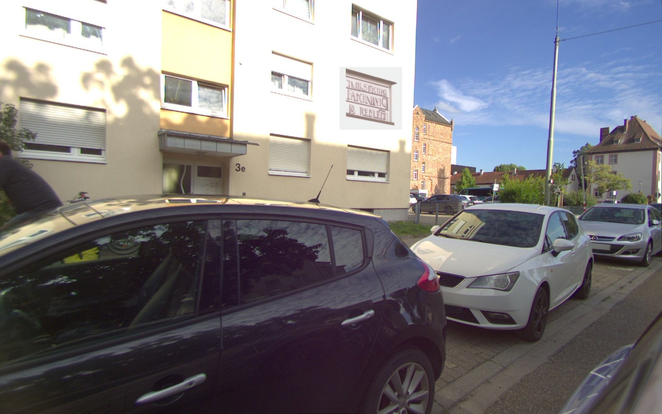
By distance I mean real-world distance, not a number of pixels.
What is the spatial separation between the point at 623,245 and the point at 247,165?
10.5 metres

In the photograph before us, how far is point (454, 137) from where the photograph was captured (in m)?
77.2

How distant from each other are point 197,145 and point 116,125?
85.4 inches

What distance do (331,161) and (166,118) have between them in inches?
237

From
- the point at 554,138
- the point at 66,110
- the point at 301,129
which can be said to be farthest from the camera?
the point at 554,138

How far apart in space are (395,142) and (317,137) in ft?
14.2

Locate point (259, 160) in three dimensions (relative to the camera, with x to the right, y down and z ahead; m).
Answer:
(-2.27, -1.40, 11.65)

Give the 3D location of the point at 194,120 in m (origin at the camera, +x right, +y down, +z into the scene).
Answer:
(-4.12, -2.47, 10.68)

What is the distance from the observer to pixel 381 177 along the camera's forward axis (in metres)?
15.3

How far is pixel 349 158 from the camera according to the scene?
1409 cm

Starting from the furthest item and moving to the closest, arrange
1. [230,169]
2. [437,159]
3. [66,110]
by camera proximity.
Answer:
[437,159], [230,169], [66,110]

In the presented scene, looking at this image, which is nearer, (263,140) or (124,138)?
(124,138)

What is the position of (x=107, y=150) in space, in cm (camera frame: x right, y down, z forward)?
(-583, -134, 910)

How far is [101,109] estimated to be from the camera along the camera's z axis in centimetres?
910

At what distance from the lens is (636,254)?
26.5 ft

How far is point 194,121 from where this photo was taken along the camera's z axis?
1067 centimetres

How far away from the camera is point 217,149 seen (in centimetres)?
969

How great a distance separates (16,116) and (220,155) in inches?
197

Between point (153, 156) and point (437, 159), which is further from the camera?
point (437, 159)

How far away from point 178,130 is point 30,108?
3.39 meters

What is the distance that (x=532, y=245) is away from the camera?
4.07 meters

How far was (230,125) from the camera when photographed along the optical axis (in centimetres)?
1132

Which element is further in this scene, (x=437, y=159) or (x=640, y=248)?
(x=437, y=159)
